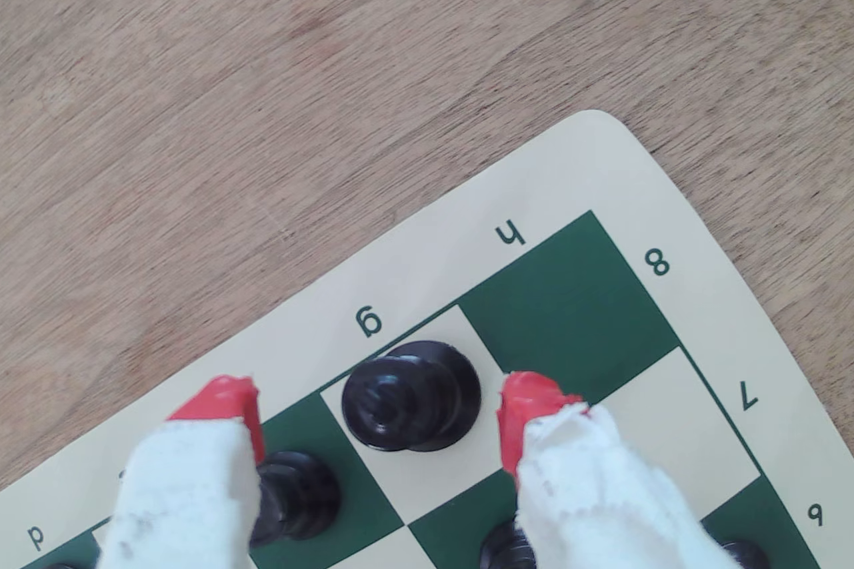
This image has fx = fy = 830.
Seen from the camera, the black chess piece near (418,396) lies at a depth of sixteen centimetres.
